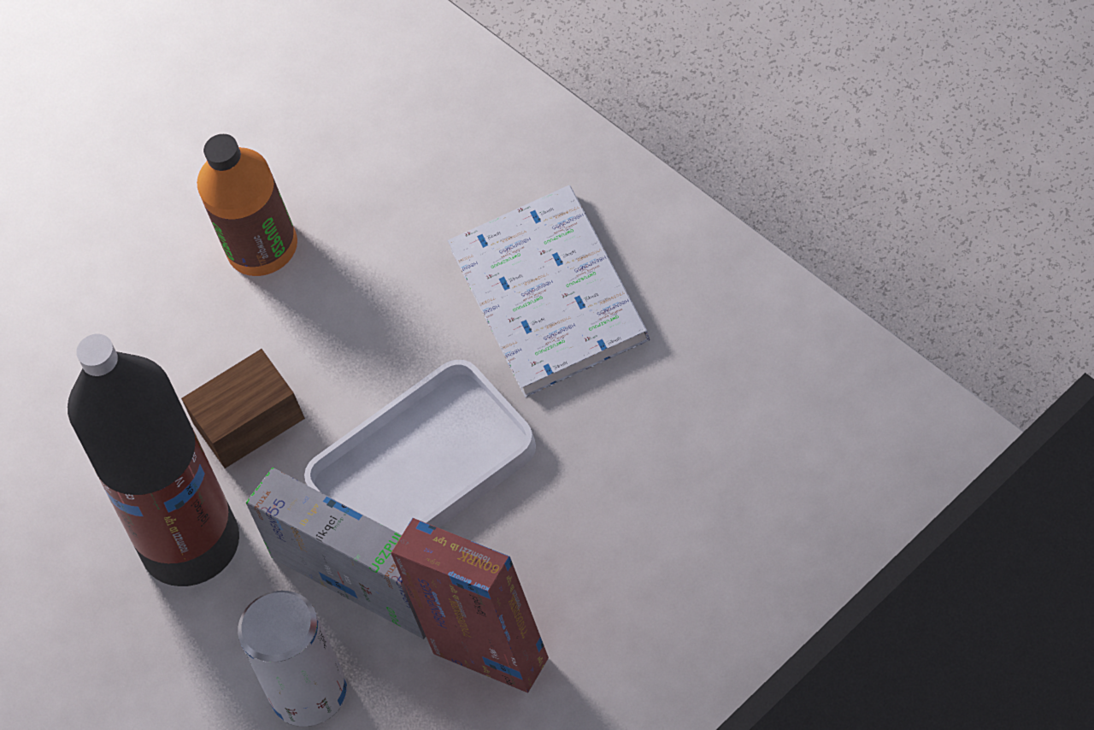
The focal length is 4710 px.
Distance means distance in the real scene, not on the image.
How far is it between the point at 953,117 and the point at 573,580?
117.8cm

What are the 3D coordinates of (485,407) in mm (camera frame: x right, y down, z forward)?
(-53, 36, 4042)

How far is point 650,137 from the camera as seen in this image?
5.010m

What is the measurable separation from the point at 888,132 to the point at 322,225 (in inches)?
38.05

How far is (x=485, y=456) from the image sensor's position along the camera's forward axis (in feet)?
13.174

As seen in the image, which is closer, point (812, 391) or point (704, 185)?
point (812, 391)

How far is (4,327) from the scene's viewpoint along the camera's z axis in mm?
4182

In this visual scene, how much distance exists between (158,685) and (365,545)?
8.96 inches

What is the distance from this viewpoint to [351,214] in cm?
417.8

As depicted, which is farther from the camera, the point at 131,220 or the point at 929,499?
the point at 131,220

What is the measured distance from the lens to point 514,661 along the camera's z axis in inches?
151.28

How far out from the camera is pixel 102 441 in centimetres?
381.2

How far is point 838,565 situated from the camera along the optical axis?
153.53 inches

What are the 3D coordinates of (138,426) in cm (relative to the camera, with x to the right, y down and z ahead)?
(-33.0, 4.9, 380.6)

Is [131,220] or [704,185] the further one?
[704,185]

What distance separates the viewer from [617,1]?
511.4 cm

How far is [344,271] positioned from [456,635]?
0.431 m
